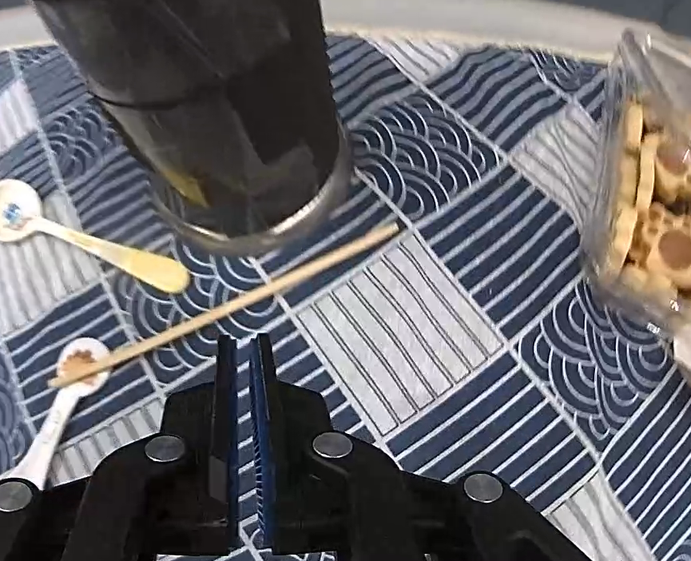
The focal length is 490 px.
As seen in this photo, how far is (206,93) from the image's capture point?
15.3 centimetres

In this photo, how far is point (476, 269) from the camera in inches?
9.51

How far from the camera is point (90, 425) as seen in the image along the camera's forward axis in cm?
21.6

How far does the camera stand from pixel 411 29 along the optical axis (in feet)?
1.033

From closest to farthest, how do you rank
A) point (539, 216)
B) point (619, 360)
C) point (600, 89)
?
point (619, 360) < point (539, 216) < point (600, 89)

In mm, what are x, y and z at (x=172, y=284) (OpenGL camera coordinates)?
(-87, -3, -239)

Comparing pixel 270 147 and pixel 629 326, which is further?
pixel 629 326

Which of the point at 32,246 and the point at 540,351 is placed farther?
the point at 32,246

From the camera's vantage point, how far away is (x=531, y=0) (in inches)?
12.06

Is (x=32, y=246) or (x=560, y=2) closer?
(x=32, y=246)

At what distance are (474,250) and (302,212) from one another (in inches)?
3.56

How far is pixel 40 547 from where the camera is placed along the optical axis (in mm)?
59

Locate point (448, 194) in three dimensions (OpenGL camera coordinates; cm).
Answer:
(5.6, 4.4, -25.9)

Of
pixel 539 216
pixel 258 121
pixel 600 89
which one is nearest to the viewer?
pixel 258 121

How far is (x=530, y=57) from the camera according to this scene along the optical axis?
0.961 ft

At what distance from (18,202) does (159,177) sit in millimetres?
135

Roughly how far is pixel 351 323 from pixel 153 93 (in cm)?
13.7

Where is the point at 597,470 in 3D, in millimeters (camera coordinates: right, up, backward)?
(125, -91, -201)

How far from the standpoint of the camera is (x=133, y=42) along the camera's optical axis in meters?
0.126

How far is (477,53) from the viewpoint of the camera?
29.7 cm

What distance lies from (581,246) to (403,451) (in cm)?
13.7

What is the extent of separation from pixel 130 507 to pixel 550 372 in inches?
8.07

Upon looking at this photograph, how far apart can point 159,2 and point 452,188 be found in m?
0.184
